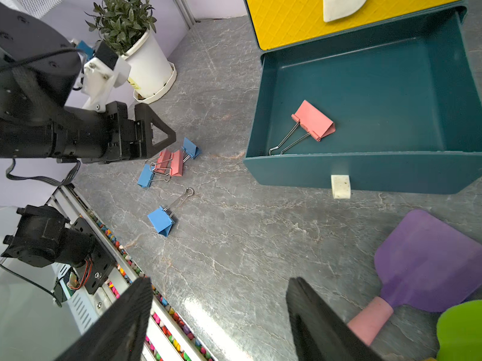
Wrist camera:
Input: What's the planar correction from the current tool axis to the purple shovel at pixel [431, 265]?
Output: 22.0 centimeters right; 8.3 centimeters down
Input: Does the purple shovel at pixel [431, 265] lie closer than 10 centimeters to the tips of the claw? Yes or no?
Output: No
